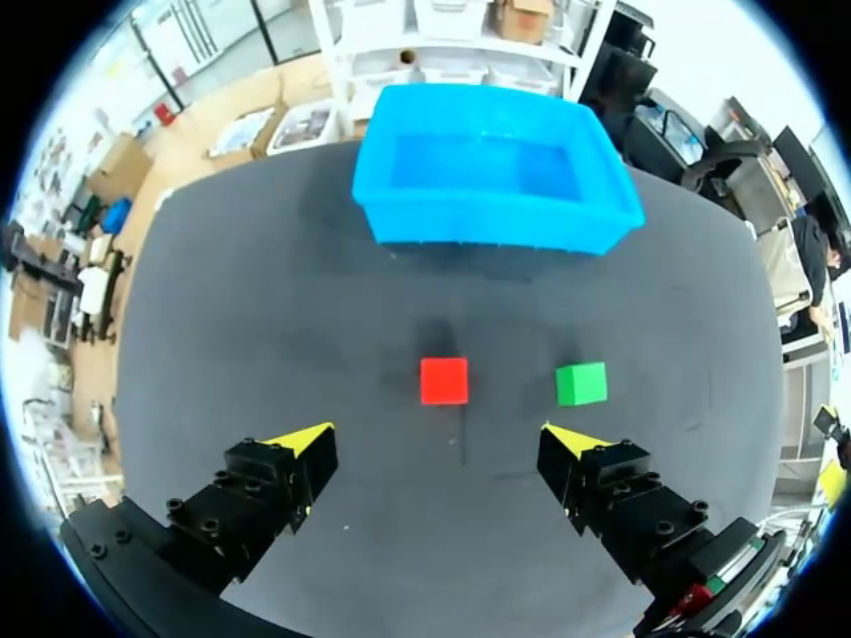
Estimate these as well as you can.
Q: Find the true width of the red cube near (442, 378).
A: 3.1 cm.
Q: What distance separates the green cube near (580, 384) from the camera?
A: 18.3 cm.
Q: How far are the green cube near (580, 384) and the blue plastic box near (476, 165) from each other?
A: 23.4 cm.
